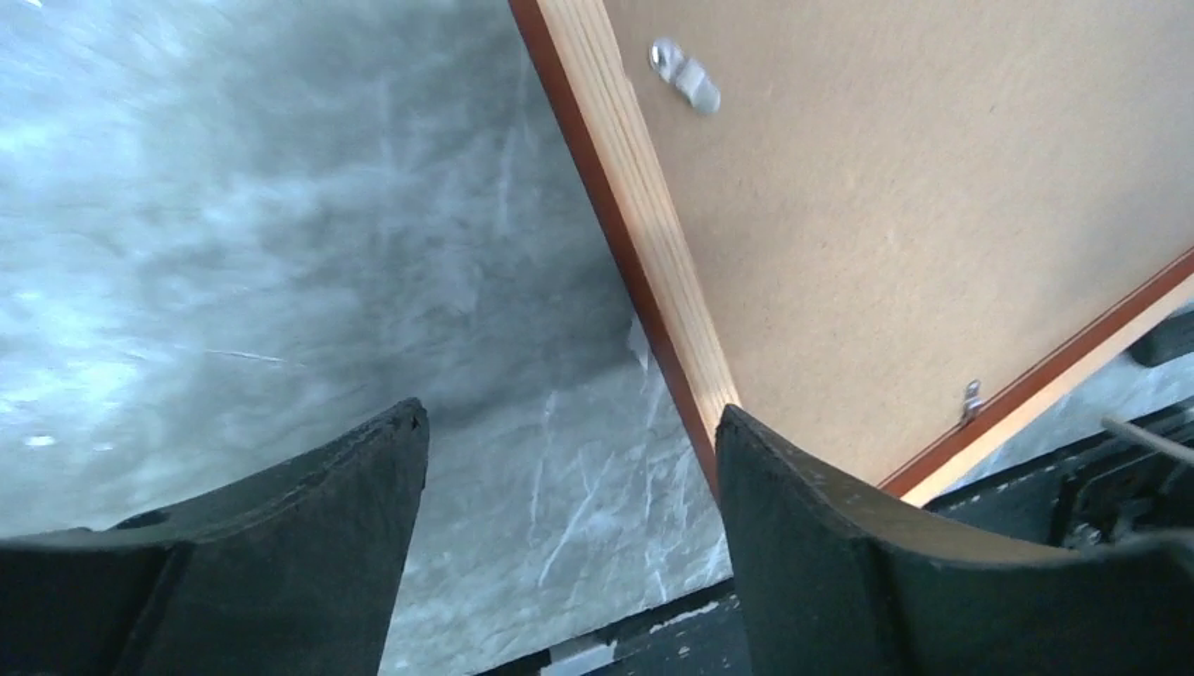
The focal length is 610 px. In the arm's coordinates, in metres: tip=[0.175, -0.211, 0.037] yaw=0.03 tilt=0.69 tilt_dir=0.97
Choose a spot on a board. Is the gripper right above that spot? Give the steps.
Board: pixel (897, 233)
Going straight down, the gripper lands at: (528, 370)
Gap right in the picture ≈ 0.127 m
Gap up in the picture ≈ 0.033 m
Picture right, in the arm's axes = (cos(yaw), sin(yaw)) = (cos(0.03), sin(0.03)) = (1.000, 0.030)
Picture up, in the arm's axes = (-sin(yaw), cos(yaw)) = (-0.030, 1.000)
Move = gap right · picture right + gap up · picture up = 0.127 · (1.000, 0.030) + 0.033 · (-0.030, 1.000) = (0.126, 0.037) m
Target = tip + move = (0.175, -0.211) + (0.126, 0.037) = (0.301, -0.174) m
Distance to move = √(0.126² + 0.037²) = 0.131 m
Lined up (within 0.02 m)? 0.131 ≥ 0.02, so no
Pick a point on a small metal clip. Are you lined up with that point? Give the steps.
Small metal clip: pixel (682, 71)
Going straight down, the gripper lands at: (528, 370)
Gap right in the picture ≈ 0.038 m
Gap up in the picture ≈ 0.080 m
Picture right, in the arm's axes = (cos(yaw), sin(yaw)) = (cos(0.03), sin(0.03)) = (1.000, 0.030)
Picture up, in the arm's axes = (-sin(yaw), cos(yaw)) = (-0.030, 1.000)
Move = gap right · picture right + gap up · picture up = 0.038 · (1.000, 0.030) + 0.080 · (-0.030, 1.000) = (0.036, 0.081) m
Target = tip + move = (0.175, -0.211) + (0.036, 0.081) = (0.211, -0.130) m
Distance to move = √(0.036² + 0.081²) = 0.089 m
Lined up (within 0.02 m)? 0.089 ≥ 0.02, so no
